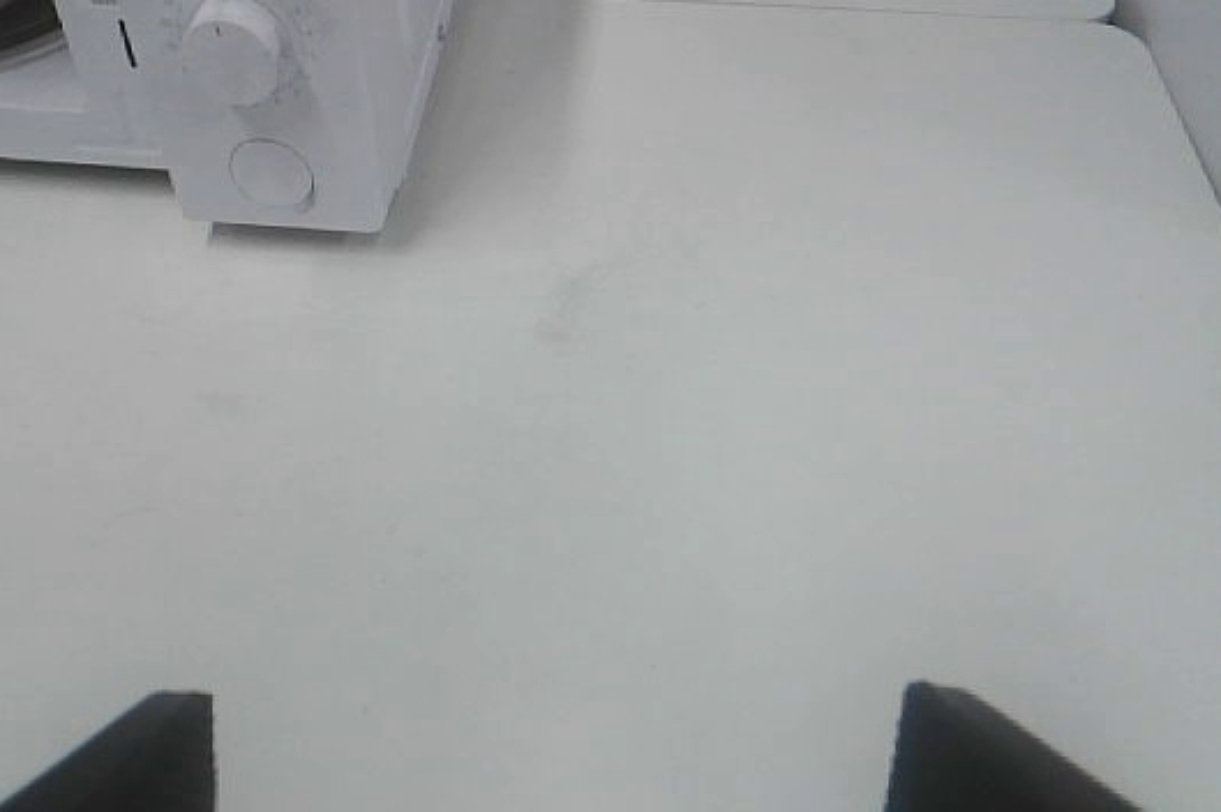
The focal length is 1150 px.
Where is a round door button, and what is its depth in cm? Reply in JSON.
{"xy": [231, 38], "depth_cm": 42.1}
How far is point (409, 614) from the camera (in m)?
0.392
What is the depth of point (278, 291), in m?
0.499
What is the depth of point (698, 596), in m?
0.397
